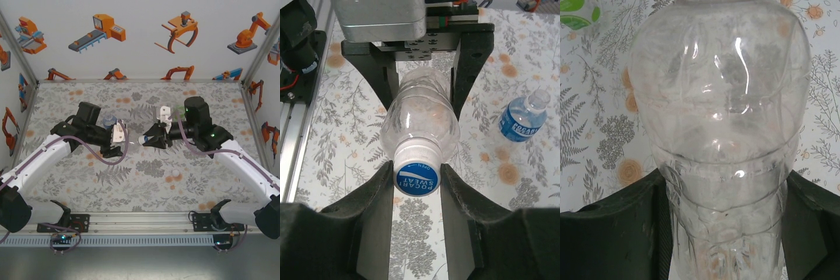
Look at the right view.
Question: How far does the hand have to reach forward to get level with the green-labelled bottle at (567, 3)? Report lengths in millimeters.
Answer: About 253 millimeters

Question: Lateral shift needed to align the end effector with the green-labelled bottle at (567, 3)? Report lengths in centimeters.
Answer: Left: 21.5 centimeters

